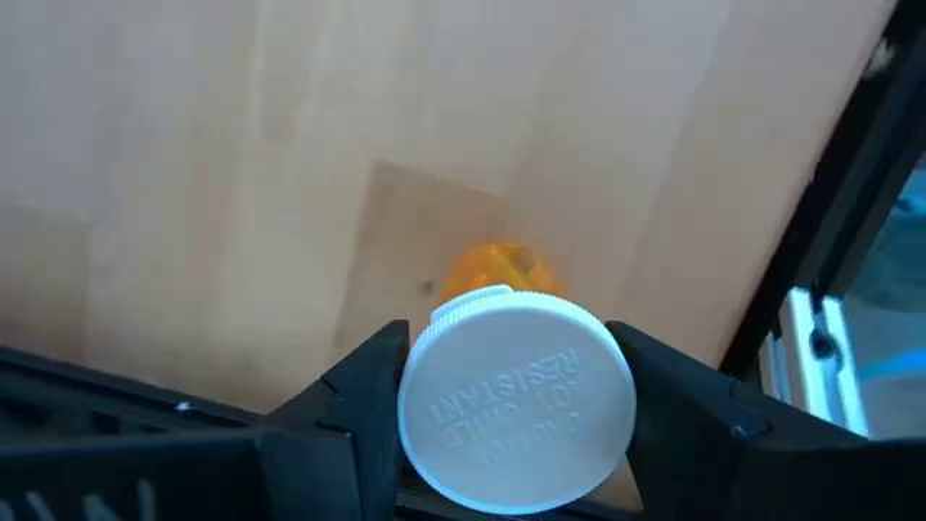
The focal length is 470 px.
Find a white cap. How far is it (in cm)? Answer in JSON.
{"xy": [518, 395], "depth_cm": 8.7}
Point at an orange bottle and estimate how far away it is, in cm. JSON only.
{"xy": [494, 265], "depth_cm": 14.7}
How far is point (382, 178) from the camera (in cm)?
16.1
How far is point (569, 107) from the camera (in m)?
0.15
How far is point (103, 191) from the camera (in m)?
0.16
